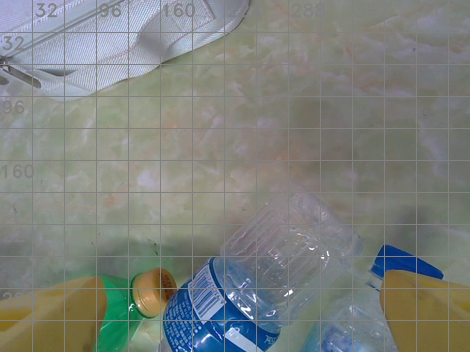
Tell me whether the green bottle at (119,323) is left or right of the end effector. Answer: Left.
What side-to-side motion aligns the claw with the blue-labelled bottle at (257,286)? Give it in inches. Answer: Right 0.4 in.
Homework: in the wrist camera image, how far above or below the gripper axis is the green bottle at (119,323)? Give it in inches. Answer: Down 4.0 in.
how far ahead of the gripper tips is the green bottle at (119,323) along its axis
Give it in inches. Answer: 2.6 in.
